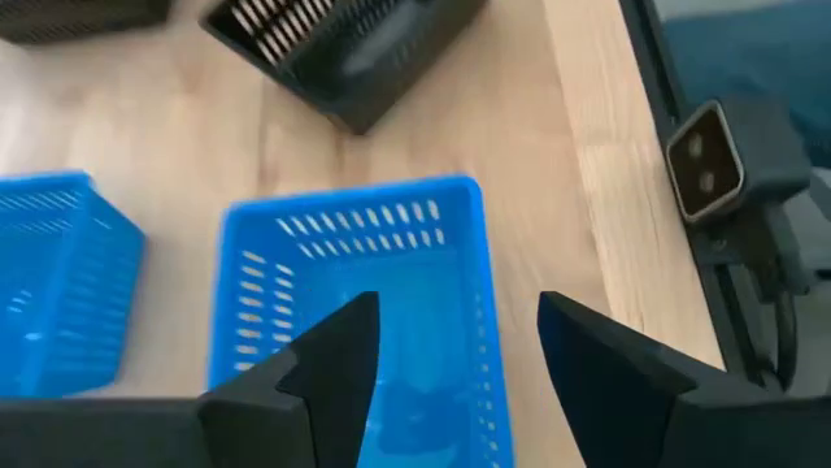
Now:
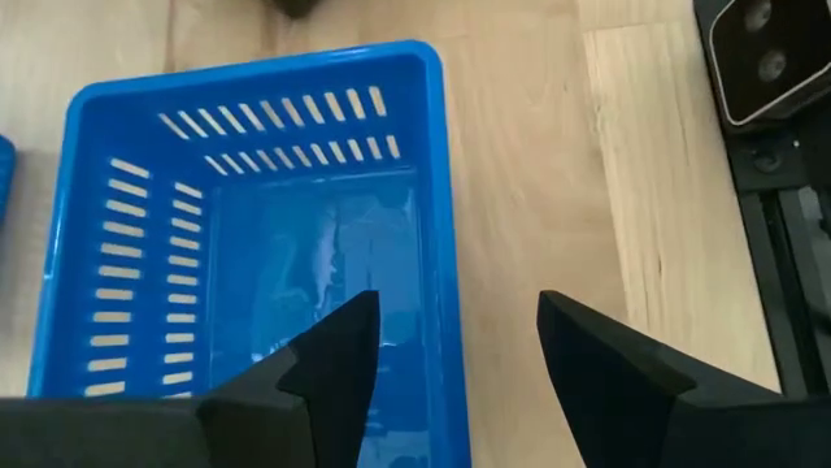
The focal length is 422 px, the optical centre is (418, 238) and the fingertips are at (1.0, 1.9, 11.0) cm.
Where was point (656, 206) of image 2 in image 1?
[637, 275]
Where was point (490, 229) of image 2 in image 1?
[512, 293]
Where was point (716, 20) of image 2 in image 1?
[669, 146]
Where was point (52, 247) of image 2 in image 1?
[211, 315]
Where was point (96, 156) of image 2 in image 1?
[235, 250]
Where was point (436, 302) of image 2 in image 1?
[477, 347]
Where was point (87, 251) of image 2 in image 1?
[230, 318]
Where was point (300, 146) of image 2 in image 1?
[372, 237]
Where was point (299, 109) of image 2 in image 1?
[377, 216]
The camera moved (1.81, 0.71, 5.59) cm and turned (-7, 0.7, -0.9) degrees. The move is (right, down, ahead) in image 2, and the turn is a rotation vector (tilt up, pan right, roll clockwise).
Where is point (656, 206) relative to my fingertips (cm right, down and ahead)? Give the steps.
In image 1: (637, 275)
Lens distortion: small
Corrected for the turn = (637, 275) rotated by (7, -0.7, 0.9) degrees = (630, 227)
Parallax in x = 630 − 656 = -26 px
Pixels from centre = 630 − 418 = 212 px
Depth = (focal length × move right − pixels from centre × move ahead) ÷ parallax = (422 × 1.81 − 212 × 5.59) ÷ (-26) = (763.82 − 1185.08) ÷ (-26) = -421.26 ÷ (-26) = 16.2 cm
Right of the camera = (x − centre x) × depth ÷ focal length = (656 − 418) × 16.2 ÷ 422 = 9.1 cm
Down from the camera = (y − centre y) × depth ÷ focal length = (206 − 238) × 16.2 ÷ 422 = -1.2 cm
Offset = (right, down, depth) − fingertips = (9.1, -1.2, 16.2) − (1.0, 1.9, 11.0) = (8.1, -3.1, 5.2) cm
Between the fingers? no
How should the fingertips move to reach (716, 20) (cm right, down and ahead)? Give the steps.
In image 1: (669, 146)
Lens distortion: small
Corrected for the turn = (669, 146) rotated by (7, -0.7, 0.9) degrees = (672, 95)
Parallax in y = 95 − 20 = 75 px
Pixels from centre = 95 − 238 = -143 px
Depth = (focal length × move down − pixels from centre × move ahead) ÷ parallax = (422 × 0.71 − (-143) × 5.59) ÷ 75 = (299.62 − (-799.37)) ÷ 75 = 1098.99 ÷ 75 = 14.7 cm
Right of the camera ≈ 10.5 cm
Down from the camera ≈ -7.7 cm
Offset = (right, down, depth) − fingertips = (10.5, -7.7, 14.7) − (1.0, 1.9, 11.0) = (9.5, -9.6, 3.7) cm
Between the fingers? no
